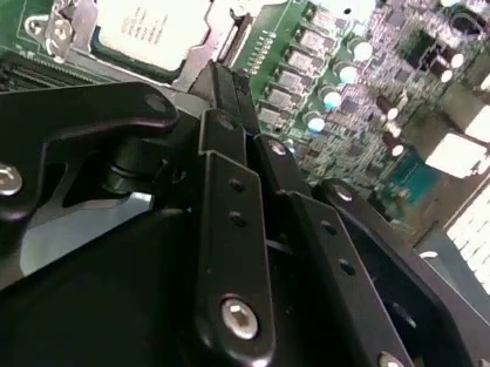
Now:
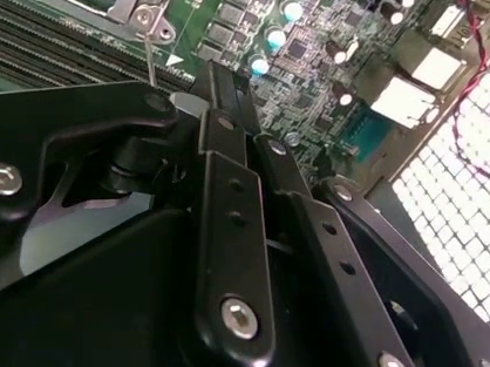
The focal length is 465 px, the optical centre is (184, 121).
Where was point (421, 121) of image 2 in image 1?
[473, 171]
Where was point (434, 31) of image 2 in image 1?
[482, 86]
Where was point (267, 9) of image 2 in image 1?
[321, 71]
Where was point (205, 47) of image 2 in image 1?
[264, 110]
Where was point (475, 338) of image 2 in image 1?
on the gripper
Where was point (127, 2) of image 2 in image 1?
[190, 75]
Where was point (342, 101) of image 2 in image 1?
[394, 152]
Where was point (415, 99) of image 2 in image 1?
[468, 152]
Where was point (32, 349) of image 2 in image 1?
on the gripper
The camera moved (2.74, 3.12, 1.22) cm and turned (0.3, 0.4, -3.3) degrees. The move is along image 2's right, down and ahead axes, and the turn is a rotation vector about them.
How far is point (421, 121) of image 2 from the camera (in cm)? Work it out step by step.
Match in image 1: (473, 171)
Lens distortion: small
Without the rotation = (473, 171) rotated by (-0.3, -0.4, 3.3) degrees = (465, 190)
Disparity in y = 190 - 121 = 69 px
Pixels from centre = 190 - 121 = 69 px
Depth = (focal length × move down - pixels from centre × move ahead) / disparity = (465 × 3.12 - 69 × 1.22) / 69 = (1450.8 - 84.18) / 69 = 1366.62 / 69 = 19.8 cm
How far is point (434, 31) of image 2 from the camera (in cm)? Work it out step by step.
Match in image 1: (482, 86)
Lens distortion: small
Without the rotation = (482, 86) rotated by (-0.3, -0.4, 3.3) degrees = (479, 106)
Disparity in y = 106 - 31 = 75 px
Pixels from centre = 106 - 121 = -15 px
Depth = (focal length × move down - pixels from centre × move ahead) / disparity = (465 × 3.12 - (-15) × 1.22) / 75 = (1450.8 - (-18.3)) / 75 = 1469.1 / 75 = 19.6 cm
